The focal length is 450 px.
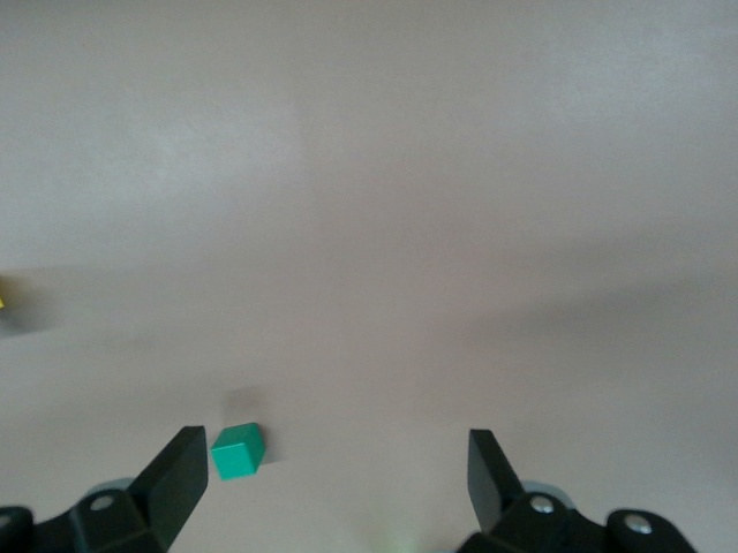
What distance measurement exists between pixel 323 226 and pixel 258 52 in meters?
0.209

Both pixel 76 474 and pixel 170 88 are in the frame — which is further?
pixel 76 474

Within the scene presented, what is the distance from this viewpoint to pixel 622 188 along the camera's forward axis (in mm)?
516

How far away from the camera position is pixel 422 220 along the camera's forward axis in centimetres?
53.5

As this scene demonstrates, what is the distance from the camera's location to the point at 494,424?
58.7 centimetres

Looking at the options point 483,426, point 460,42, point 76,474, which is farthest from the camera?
point 76,474

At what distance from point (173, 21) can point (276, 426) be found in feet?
1.682

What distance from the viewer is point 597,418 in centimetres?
57.9

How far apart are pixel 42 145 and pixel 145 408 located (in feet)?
1.179

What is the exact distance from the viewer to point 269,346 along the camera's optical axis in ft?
1.900

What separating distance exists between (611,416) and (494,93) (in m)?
0.433

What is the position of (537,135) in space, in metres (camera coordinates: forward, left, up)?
(0.508, -0.190, 0.164)

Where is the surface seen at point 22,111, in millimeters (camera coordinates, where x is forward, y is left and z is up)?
(530, 419, 201)

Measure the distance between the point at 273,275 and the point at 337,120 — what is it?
7.98 inches

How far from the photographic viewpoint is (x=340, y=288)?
55.8 cm

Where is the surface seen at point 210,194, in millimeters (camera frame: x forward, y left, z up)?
(540, 196, 102)

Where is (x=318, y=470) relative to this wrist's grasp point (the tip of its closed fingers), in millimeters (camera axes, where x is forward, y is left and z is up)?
(452, 63, -207)

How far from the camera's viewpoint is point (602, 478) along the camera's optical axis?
59.7 centimetres

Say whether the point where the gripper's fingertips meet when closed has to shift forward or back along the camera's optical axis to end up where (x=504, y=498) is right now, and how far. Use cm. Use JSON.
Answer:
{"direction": "back", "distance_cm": 5.0}

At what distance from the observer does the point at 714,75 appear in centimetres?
48.6

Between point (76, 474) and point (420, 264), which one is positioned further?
point (76, 474)

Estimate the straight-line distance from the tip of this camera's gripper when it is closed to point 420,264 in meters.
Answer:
0.396

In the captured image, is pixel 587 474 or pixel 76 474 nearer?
pixel 587 474

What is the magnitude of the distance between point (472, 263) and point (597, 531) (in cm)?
45.3

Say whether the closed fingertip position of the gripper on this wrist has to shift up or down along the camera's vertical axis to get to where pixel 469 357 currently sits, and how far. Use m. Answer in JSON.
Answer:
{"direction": "down", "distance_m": 0.042}

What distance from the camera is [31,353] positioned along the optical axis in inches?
23.63

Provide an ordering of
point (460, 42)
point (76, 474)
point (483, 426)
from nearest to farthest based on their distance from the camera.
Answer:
point (460, 42), point (483, 426), point (76, 474)
